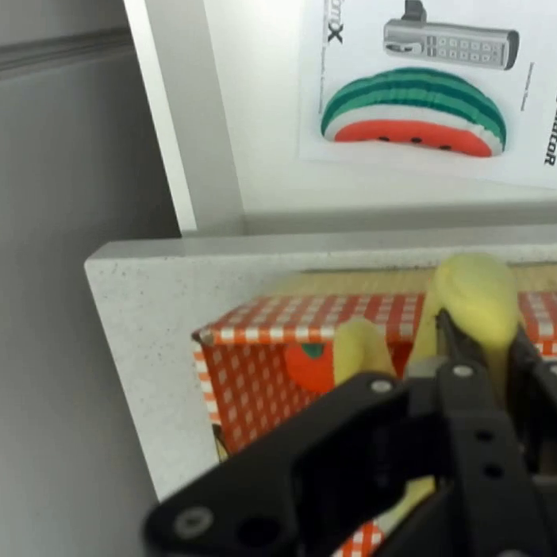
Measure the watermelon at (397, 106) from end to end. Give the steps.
True size ≈ 12.3 cm
Opposite edges: (330, 99), (502, 117)
Size in the image = sqrt((502 - 330)^2 + (117 - 99)^2) = 173 px
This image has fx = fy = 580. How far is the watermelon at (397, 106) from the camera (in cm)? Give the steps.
Depth = focal length * true size / size in the image = 580 * 12.3 / 173 = 41.2 cm
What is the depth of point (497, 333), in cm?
14.9
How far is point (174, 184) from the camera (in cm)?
40.0
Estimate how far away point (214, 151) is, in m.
0.45
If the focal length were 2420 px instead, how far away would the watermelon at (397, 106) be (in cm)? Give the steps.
Depth = focal length * true size / size in the image = 2420 * 12.3 / 173 = 172.1 cm
